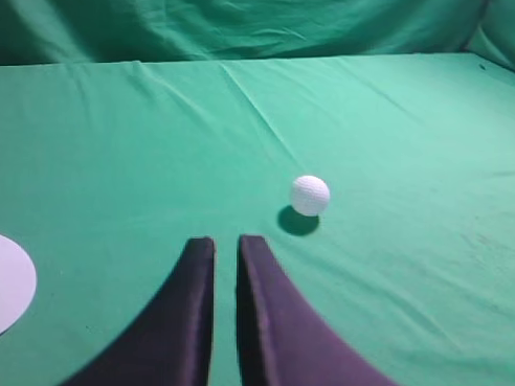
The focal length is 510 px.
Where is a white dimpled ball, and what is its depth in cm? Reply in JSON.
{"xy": [309, 188], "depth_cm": 49.6}
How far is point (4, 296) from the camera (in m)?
0.388
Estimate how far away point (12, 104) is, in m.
0.632
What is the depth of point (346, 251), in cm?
48.0
